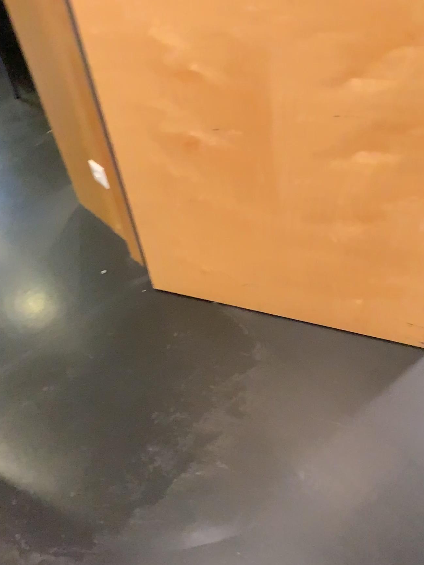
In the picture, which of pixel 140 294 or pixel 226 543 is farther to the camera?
pixel 140 294

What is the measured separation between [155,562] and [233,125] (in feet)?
3.49

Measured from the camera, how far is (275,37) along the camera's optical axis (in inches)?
41.9

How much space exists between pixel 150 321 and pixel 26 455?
566 millimetres

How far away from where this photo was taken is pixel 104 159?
1729 millimetres

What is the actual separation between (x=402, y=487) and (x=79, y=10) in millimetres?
1386

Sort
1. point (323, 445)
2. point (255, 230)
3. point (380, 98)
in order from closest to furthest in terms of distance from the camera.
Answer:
1. point (380, 98)
2. point (323, 445)
3. point (255, 230)

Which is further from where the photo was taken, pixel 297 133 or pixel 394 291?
pixel 394 291

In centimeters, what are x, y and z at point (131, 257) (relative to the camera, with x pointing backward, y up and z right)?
(-196, 9, -31)

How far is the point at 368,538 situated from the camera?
48.0 inches

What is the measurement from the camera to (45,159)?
102 inches

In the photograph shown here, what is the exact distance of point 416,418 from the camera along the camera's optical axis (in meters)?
1.41

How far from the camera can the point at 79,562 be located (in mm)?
1251

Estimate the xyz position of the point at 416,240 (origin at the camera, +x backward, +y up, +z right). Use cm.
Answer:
(-130, 11, 51)

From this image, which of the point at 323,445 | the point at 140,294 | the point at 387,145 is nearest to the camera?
the point at 387,145

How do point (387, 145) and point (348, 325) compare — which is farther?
point (348, 325)

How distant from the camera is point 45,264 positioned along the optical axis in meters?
2.04

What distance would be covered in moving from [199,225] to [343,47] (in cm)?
67

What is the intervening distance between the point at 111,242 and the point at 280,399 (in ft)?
3.19

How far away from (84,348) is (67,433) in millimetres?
311

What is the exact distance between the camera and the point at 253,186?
4.50 feet

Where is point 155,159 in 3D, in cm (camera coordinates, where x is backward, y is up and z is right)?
(-143, 34, -16)

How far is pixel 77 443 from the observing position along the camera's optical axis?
148cm
